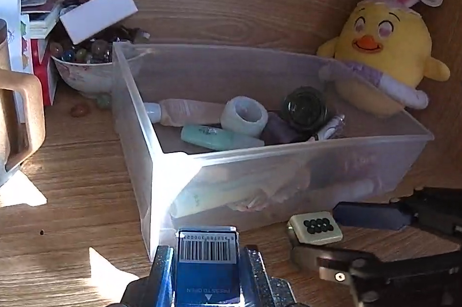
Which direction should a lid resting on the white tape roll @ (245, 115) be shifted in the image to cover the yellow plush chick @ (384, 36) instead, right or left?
right
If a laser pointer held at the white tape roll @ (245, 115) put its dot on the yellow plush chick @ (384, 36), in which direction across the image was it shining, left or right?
right
